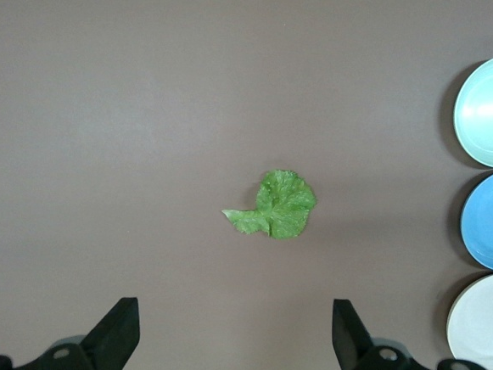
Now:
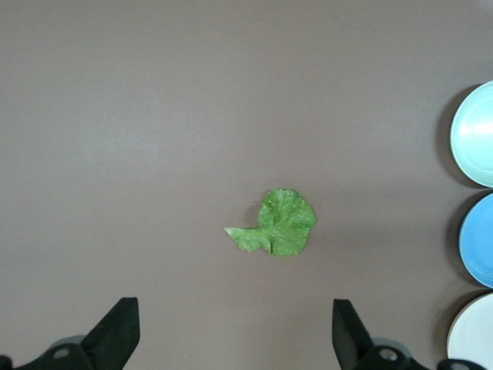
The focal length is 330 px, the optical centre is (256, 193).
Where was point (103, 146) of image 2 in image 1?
[97, 127]
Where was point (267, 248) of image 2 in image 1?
[266, 230]
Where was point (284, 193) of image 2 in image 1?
[283, 174]
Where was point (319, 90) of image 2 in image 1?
[319, 67]
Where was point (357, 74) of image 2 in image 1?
[358, 50]
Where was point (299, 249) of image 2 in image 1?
[298, 232]
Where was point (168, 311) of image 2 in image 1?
[166, 294]
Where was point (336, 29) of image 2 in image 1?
[337, 3]
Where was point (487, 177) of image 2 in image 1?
[490, 157]
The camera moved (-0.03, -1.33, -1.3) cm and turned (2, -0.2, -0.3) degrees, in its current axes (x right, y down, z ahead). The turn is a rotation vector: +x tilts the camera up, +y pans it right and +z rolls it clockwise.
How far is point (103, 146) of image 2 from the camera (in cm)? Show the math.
Same point in image 1: (97, 127)
Lens distortion: small
With the camera's turn undone = (97, 127) rotated by (-2, 0.2, 0.3) degrees = (100, 138)
Disparity in y = 138 - 146 = -8 px, too small to triangulate
Estimated depth ~ 60.5 cm
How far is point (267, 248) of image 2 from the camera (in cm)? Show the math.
Same point in image 1: (266, 230)
Lens distortion: small
With the camera's turn undone = (266, 230) rotated by (-2, 0.2, 0.3) degrees = (267, 242)
Disparity in y = 242 - 248 = -6 px, too small to triangulate
Estimated depth ~ 62.3 cm
